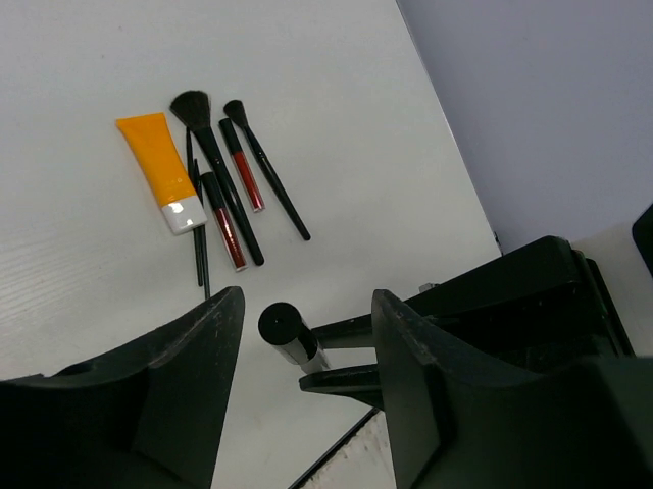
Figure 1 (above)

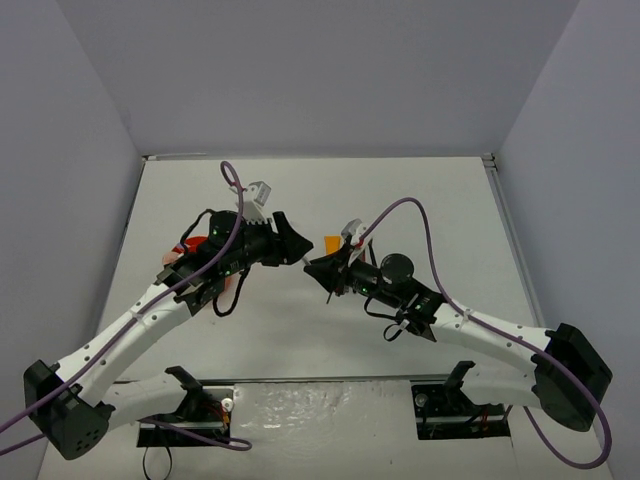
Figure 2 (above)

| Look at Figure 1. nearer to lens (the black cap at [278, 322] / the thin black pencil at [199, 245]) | The black cap |
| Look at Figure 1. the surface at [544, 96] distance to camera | 62 centimeters |
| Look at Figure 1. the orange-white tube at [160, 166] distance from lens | 36 centimeters |
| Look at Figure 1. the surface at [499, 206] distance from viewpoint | 73 centimeters |
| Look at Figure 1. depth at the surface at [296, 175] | 47 centimeters |
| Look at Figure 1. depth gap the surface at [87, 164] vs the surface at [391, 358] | 23 centimeters |
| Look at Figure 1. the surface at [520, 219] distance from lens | 71 centimeters |
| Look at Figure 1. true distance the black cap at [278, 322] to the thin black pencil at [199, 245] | 27 centimeters |
